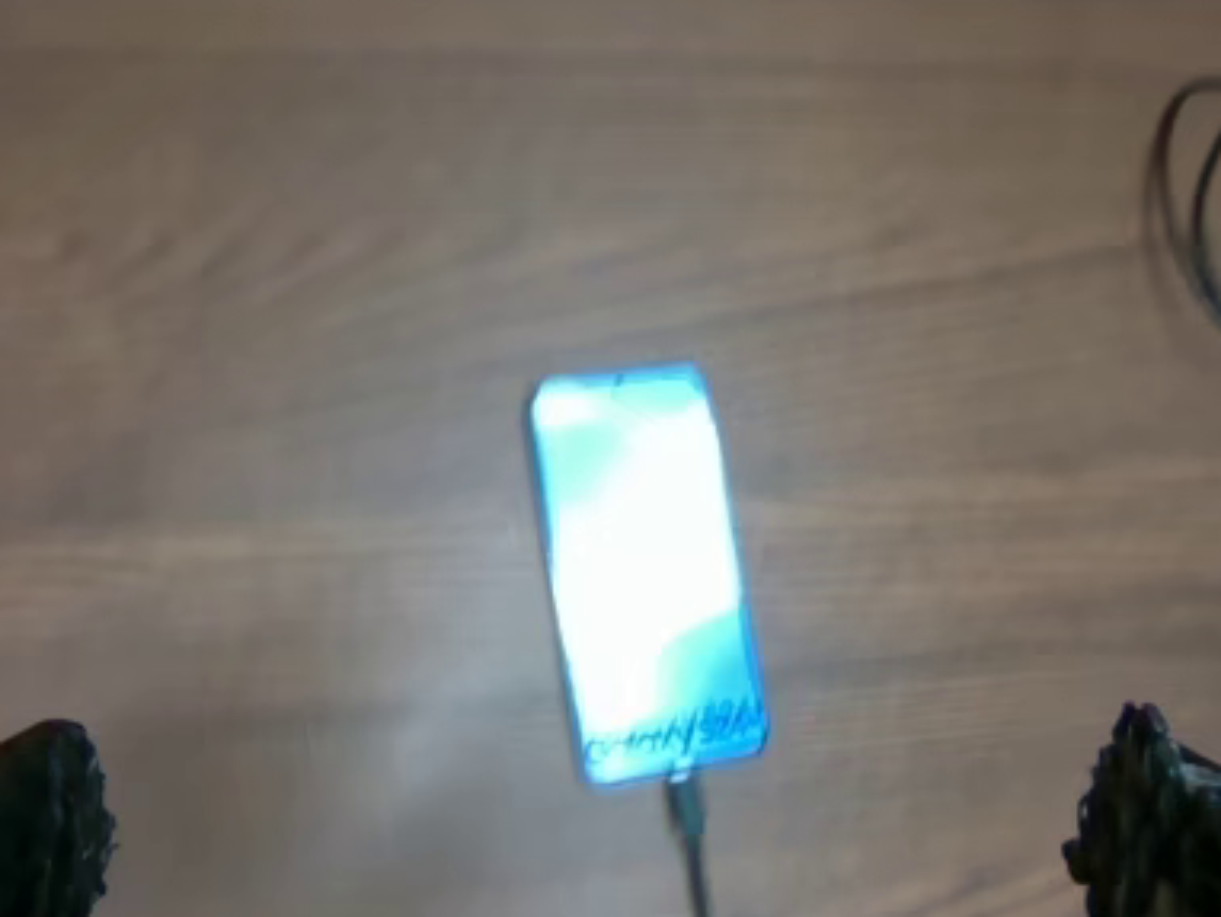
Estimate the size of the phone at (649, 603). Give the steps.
True size ≈ 16.1 cm
Edge pixels: (611, 371), (678, 771)
Size in pixels = √((678 − 611)² + (771 − 371)²) = 406 px
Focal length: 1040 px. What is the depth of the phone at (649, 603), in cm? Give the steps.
Distance from the camera = focal length × true size ÷ size in pixels = 1040 × 16.1 ÷ 406 = 41.2 cm
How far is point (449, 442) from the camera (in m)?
0.420
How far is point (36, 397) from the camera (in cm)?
39.1
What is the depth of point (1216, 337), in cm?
51.5
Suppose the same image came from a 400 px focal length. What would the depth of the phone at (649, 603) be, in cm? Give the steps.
Distance from the camera = focal length × true size ÷ size in pixels = 400 × 16.1 ÷ 406 = 15.9 cm
